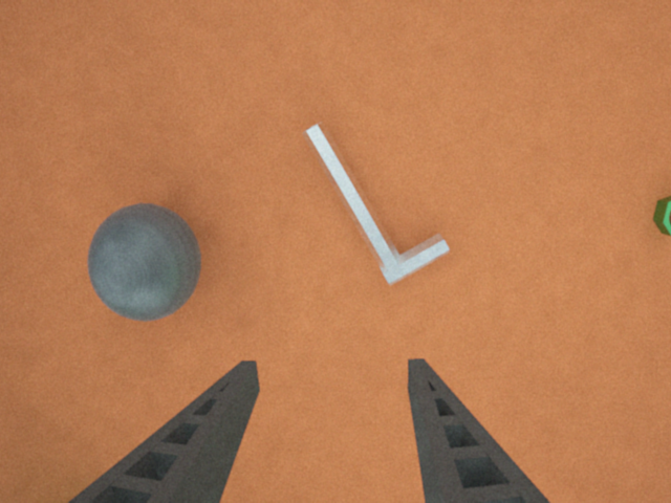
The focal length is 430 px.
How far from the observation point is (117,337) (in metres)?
0.178

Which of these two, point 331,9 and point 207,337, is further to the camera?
point 207,337

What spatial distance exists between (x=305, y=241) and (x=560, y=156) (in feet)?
0.356

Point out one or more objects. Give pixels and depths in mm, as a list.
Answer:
- hex key (367,214): 156 mm
- ball (144,262): 128 mm

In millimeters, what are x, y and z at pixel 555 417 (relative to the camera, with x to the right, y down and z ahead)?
(107, 81, 182)

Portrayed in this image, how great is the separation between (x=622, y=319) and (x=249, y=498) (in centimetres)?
20.5

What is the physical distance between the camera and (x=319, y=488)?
19.3 cm

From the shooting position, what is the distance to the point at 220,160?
0.527ft

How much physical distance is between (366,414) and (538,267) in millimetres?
98

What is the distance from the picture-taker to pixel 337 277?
0.555ft

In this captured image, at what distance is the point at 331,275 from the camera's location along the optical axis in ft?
0.555

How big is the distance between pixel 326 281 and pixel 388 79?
0.081 m

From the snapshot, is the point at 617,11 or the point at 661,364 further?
the point at 661,364

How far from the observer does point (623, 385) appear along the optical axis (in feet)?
0.585

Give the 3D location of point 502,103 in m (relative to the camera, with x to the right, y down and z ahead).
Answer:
(0.065, -0.058, 0.153)

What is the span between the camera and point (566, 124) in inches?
6.04

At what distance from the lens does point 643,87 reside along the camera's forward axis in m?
0.148
